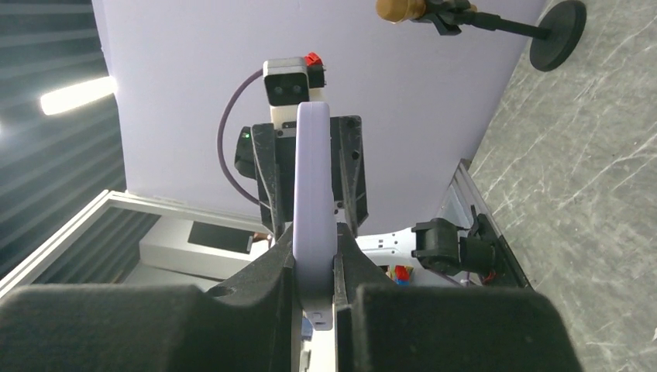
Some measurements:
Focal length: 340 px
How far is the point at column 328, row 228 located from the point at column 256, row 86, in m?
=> About 0.728 m, straight-line.
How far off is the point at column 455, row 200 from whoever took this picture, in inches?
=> It's 32.5 in away.
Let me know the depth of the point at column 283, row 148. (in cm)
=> 33.1 cm.
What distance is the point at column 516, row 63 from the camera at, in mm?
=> It's 707 mm away.
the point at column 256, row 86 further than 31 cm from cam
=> yes
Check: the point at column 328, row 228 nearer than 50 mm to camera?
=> no
